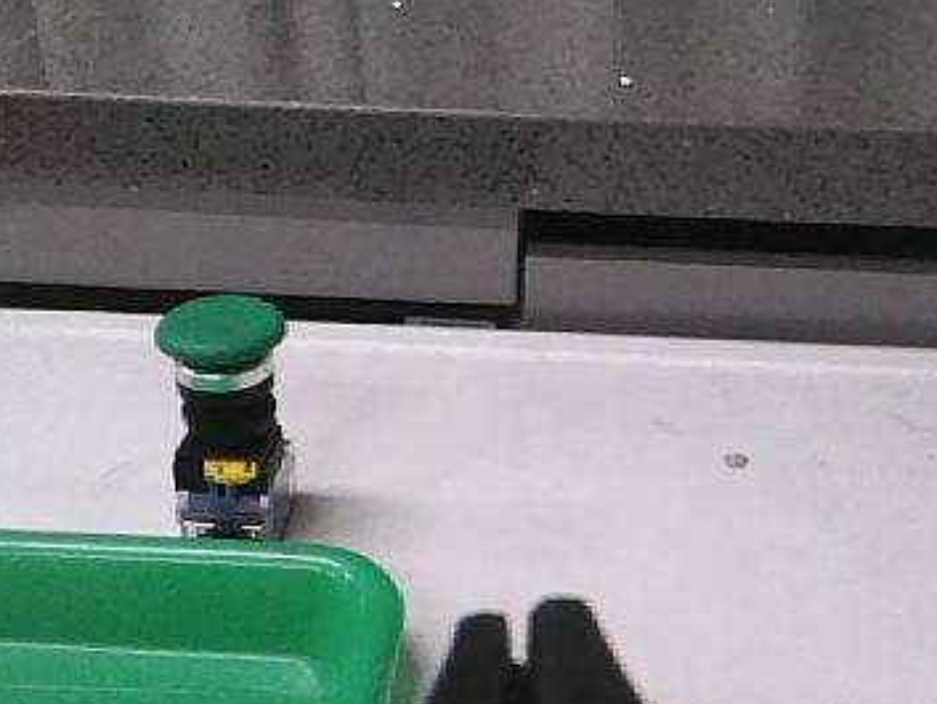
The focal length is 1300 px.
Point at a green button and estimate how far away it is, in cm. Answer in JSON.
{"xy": [221, 333], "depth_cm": 38.6}
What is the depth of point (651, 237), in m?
0.546
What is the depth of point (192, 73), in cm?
53.9
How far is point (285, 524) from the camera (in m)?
0.426
